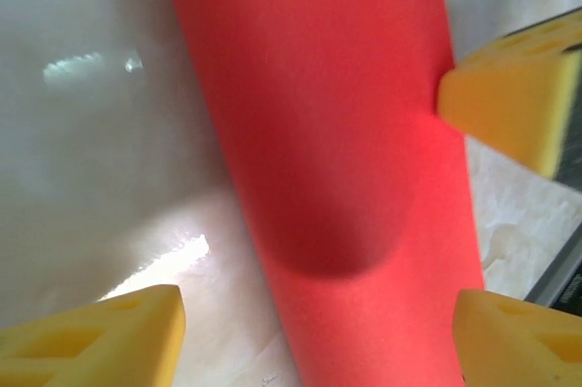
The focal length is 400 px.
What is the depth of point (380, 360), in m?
0.12
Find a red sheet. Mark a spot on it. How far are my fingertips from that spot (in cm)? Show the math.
Where the fingertips would meet: at (319, 306), depth ≈ 9.4 cm
Red sheet: at (313, 16), depth ≈ 8.9 cm
Ahead = object depth - fingertip depth = 8.9 - 9.4 = -0.5 cm
Right of the fingertips ≈ -0.2 cm
Down from the fingertips ≈ -6.7 cm
Total distance = sqrt(ahead^2 + right^2 + down^2) = sqrt((-0.5)^2 + (-0.2)^2 + (-6.7)^2) = 6.7 cm
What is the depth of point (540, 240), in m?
0.30
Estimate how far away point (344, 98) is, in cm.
9.7
